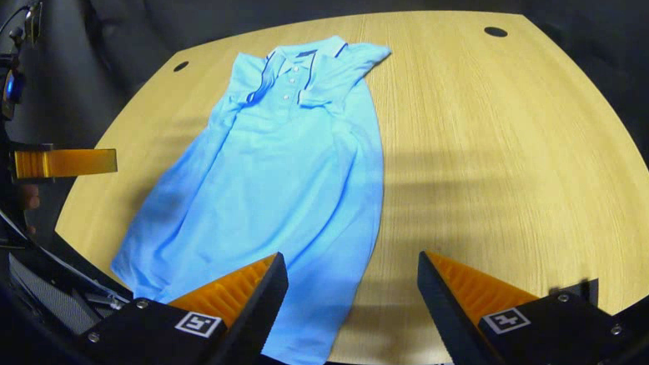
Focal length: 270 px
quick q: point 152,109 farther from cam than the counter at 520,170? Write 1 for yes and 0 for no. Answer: 1
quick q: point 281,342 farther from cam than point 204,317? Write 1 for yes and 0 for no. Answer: 1
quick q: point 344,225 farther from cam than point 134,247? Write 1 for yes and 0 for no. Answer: 0
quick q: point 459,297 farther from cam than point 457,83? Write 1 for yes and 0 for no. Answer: 0
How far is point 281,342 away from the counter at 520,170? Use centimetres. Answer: 31.9
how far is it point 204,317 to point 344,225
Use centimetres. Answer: 19.5
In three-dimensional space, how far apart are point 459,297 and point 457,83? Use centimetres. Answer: 35.4
